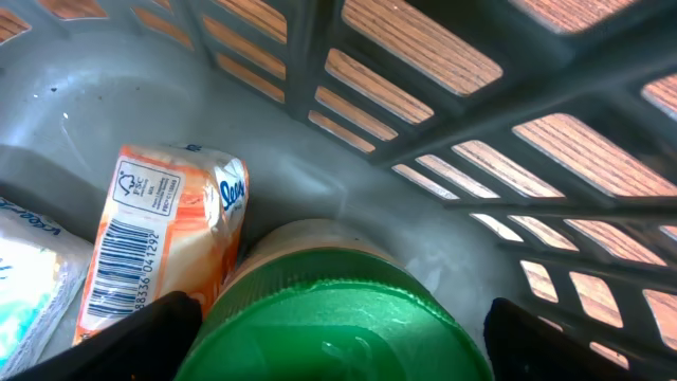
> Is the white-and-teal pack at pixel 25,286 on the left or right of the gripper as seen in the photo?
left
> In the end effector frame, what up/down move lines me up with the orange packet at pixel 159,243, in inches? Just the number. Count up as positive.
0.8
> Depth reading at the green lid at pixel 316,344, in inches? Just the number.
2.4
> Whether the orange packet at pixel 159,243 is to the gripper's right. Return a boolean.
false
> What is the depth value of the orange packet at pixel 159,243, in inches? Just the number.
3.5
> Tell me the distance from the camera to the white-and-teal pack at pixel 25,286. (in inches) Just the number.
4.3
